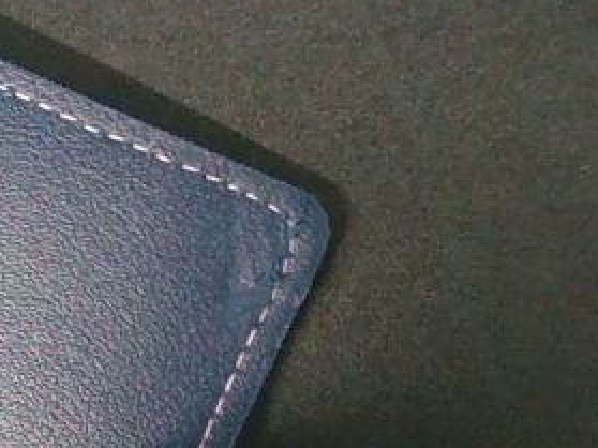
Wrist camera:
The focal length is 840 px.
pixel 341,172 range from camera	99 mm
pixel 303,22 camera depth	100 mm
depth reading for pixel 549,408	96 mm
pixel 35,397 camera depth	98 mm
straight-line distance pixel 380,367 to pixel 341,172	23 mm
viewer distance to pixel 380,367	98 mm
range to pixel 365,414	98 mm
